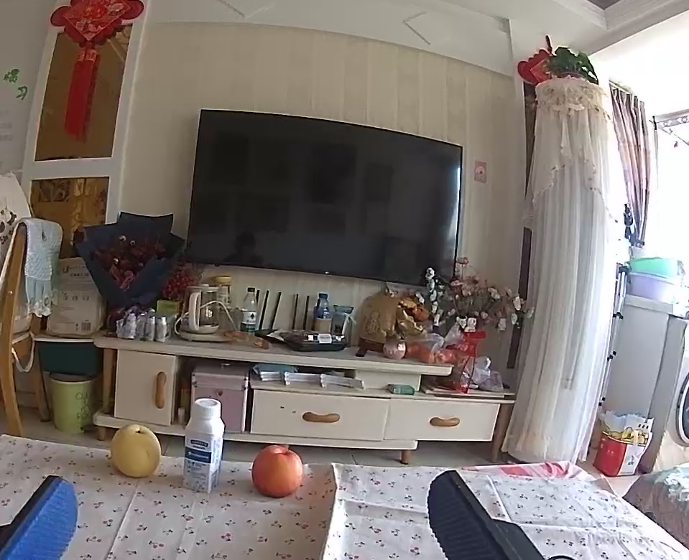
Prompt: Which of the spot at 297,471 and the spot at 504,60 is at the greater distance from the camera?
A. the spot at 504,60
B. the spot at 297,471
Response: A. the spot at 504,60

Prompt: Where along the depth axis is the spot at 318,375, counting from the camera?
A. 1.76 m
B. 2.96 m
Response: A. 1.76 m

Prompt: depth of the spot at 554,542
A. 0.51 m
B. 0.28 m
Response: A. 0.51 m

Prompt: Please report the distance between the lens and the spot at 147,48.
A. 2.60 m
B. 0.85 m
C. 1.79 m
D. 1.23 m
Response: C. 1.79 m

